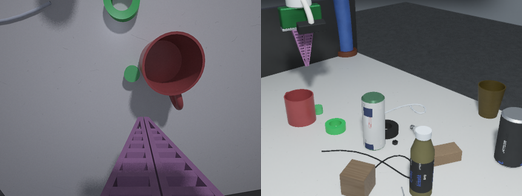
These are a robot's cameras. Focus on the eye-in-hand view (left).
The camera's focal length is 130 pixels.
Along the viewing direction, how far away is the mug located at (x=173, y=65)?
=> about 234 millimetres
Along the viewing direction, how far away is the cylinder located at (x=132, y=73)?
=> about 223 millimetres
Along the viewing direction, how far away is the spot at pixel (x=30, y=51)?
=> about 234 millimetres
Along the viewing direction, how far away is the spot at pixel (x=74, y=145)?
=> about 293 millimetres
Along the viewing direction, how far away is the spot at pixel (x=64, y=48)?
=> about 231 millimetres
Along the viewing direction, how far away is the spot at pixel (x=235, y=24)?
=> about 217 millimetres
